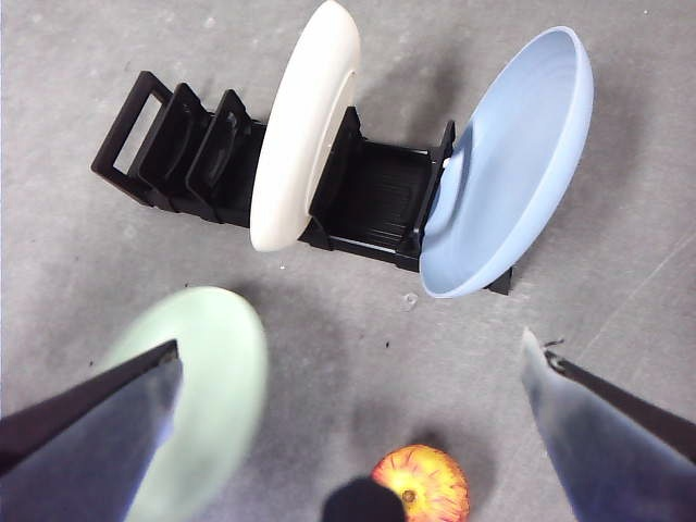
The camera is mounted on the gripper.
what depth is pixel (172, 171) at
Give it in mm. Answer in JSON.

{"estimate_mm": 491}

How much distance separates the camera from pixel (401, 169), in mm? Answer in JSON.

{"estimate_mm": 470}

If I'm looking through this camera, how far away is pixel (575, 137), in mm? Answer in JSON.

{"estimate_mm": 256}

Estimate the camera's range to pixel (127, 72). Give it in mm. Answer in JSON.

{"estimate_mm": 621}

